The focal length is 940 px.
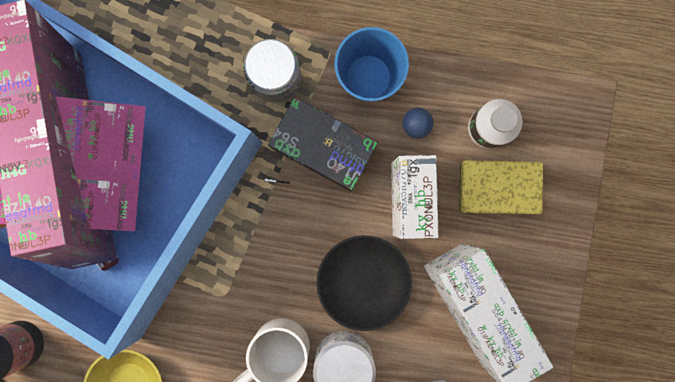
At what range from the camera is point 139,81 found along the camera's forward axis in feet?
4.01

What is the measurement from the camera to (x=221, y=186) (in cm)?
109.3

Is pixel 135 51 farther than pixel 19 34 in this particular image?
Yes

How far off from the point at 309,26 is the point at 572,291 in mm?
1027

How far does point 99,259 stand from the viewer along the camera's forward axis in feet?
3.70

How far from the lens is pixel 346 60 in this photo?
46.51 inches

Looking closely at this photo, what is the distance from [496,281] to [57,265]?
505 millimetres

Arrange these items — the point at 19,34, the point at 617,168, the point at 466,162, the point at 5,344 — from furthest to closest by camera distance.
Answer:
the point at 617,168 > the point at 466,162 > the point at 5,344 > the point at 19,34

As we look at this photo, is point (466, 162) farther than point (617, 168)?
No

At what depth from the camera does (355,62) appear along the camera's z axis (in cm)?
122.2

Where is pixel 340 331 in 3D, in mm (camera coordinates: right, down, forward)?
(4, 181, 1208)

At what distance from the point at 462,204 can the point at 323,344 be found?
9.77 inches

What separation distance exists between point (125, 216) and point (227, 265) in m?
0.18

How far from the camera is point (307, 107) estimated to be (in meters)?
1.16

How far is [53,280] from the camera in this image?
1.19m

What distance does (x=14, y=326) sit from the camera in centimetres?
116.5

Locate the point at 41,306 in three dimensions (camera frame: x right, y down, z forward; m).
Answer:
(-0.330, 0.129, 1.049)
